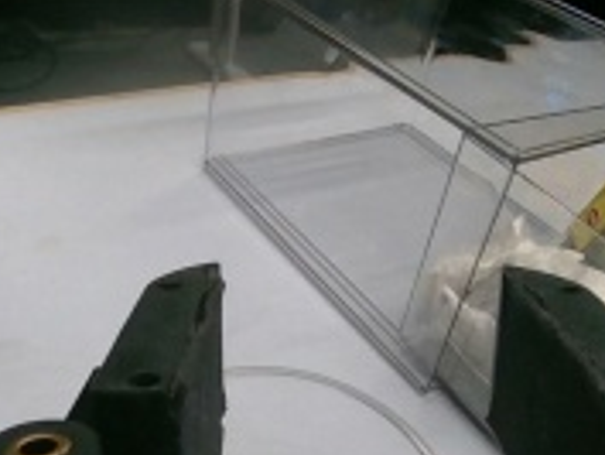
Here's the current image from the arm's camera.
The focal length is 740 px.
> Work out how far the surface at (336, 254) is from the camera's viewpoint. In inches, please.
12.8 inches
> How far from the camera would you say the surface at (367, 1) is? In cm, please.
40.9 centimeters
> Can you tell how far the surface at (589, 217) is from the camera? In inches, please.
12.9 inches
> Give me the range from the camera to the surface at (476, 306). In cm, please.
27.5 centimeters
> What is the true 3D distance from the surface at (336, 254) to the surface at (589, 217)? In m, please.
0.111 meters
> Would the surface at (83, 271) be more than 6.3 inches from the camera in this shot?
Yes
